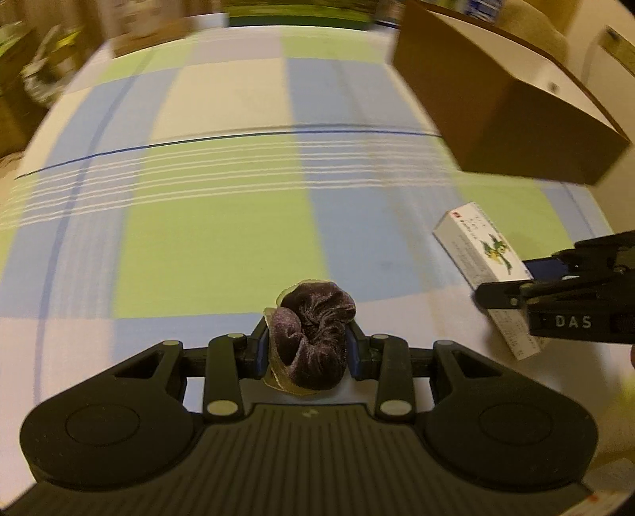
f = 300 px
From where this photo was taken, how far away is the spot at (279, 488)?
Close to 3.9 cm.
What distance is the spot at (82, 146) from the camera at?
Roughly 24.0 cm.
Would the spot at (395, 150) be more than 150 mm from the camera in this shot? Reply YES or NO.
YES
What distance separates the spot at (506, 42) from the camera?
About 32.4 cm from the camera.
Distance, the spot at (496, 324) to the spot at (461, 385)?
Estimated: 16.1 cm.
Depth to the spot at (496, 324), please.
It's roughly 18.8 cm from the lens.
